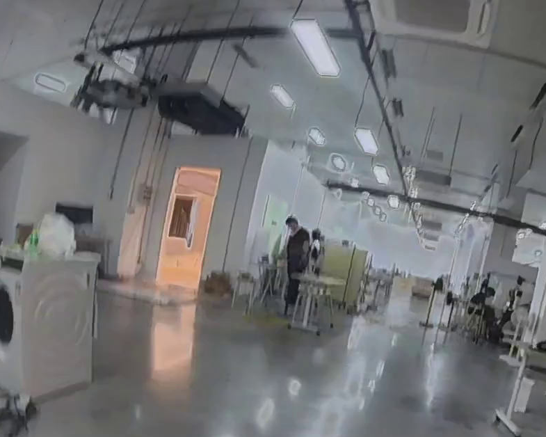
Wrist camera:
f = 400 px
What's the depth to the surface at [537, 37]?
That's 15.2 feet.

Of the two, the surface at [279, 351] and the surface at [378, 239], which is closest to the camera?
Pretty sure it's the surface at [279, 351].

What's the distance to the surface at [144, 60] from the camera position?
Estimated at 22.5 feet.

how far the surface at [279, 351] from the surface at [378, 239]
I'd say 11.7 feet.

Which is nearest the camera out of the surface at [360, 223] and the surface at [310, 417]?
Looks like the surface at [310, 417].

Checking: how far is the surface at [458, 183] from my camera right now?
The depth is 23.1 feet.

